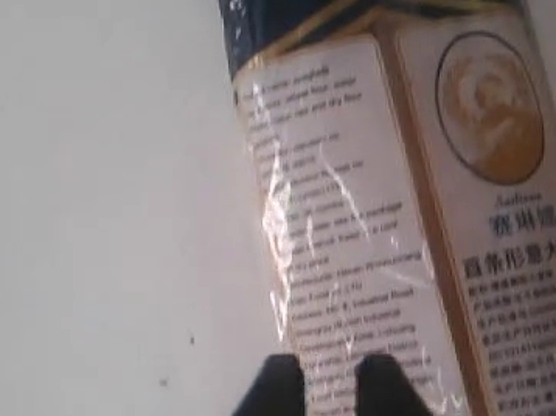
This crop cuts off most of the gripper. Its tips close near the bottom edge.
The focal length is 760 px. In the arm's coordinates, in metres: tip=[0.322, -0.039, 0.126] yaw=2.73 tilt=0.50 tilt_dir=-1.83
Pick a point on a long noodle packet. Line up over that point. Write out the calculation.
Long noodle packet: pixel (423, 222)
Going straight down, the gripper lands at: (353, 370)
Error right in the image ≈ 0.020 m
Error up in the image ≈ 0.040 m
Image right, in the arm's axes = (cos(yaw), sin(yaw)) = (cos(2.73), sin(2.73)) = (-0.916, 0.400)
Image up, in the arm's axes = (-sin(yaw), cos(yaw)) = (-0.400, -0.916)
Move = error right × image right + error up × image up = 0.020 × (-0.916, 0.400) + 0.040 × (-0.400, -0.916) = (-0.034, -0.029) m
Target = tip + move = (0.322, -0.039) + (-0.034, -0.029) = (0.288, -0.068) m
Distance to move = √((-0.034)² + (-0.029)²) = 0.045 m
Already lined up (within 0.02 m)? 0.045 ≥ 0.02, so no
